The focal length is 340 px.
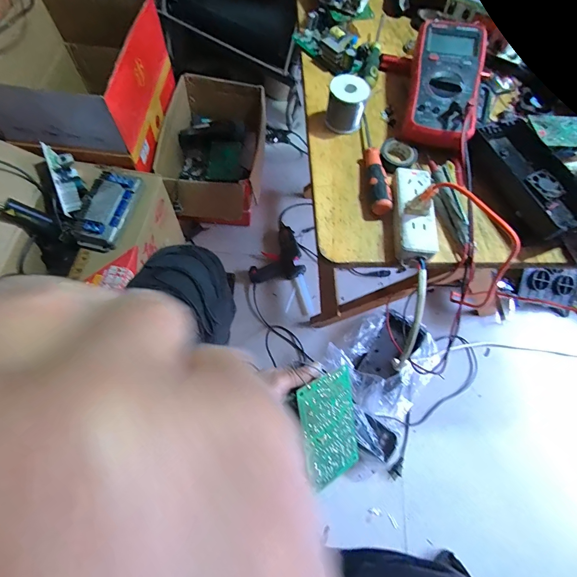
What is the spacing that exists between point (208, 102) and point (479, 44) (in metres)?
0.817

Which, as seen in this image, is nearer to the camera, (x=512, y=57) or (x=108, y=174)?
(x=512, y=57)

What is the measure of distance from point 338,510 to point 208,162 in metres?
0.949

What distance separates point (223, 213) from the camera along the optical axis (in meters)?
0.936

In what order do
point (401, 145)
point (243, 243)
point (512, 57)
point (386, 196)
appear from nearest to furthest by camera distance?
point (386, 196) < point (401, 145) < point (512, 57) < point (243, 243)

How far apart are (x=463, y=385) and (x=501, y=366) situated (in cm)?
12.0

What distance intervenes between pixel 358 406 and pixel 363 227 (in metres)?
0.486

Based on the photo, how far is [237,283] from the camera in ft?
3.144

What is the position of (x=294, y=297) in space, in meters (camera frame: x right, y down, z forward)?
(0.015, 0.026, 0.964)

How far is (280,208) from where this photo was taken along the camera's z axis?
108.8cm

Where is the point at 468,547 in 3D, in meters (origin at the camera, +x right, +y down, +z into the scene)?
(0.397, 0.572, 0.760)

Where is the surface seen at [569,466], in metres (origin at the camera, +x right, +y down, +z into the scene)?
(0.698, 0.442, 0.857)

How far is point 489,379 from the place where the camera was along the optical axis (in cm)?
89.4

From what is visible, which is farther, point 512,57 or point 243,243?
point 243,243

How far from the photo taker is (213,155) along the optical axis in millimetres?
1008

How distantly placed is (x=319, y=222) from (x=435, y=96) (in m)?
0.232

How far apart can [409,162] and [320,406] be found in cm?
33.4

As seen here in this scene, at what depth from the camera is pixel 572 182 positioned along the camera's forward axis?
1.408 ft

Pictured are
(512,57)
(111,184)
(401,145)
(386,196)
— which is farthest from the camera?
(111,184)

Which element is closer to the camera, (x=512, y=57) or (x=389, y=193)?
(x=389, y=193)

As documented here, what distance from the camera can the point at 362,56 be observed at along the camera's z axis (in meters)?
0.536

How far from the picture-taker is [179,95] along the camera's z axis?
3.298 feet

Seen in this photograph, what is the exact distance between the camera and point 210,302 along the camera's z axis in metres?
0.445
